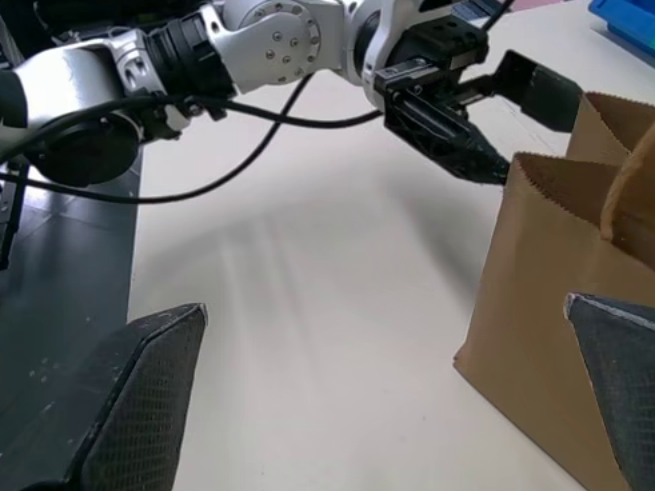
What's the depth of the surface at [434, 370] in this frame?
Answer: 303 mm.
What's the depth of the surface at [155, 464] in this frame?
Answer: 75 mm.
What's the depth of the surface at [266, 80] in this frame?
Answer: 336 mm.
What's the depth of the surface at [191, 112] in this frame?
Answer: 339 mm.
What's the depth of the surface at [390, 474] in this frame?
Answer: 265 mm.
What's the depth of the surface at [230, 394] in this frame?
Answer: 306 mm.
